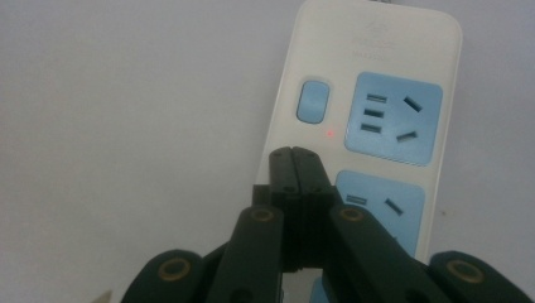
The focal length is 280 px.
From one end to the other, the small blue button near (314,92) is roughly 0.7 inches.
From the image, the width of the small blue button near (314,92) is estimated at 0.4 inches.
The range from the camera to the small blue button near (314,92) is 4.6 inches.
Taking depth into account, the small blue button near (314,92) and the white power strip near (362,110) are 0.8 inches apart.
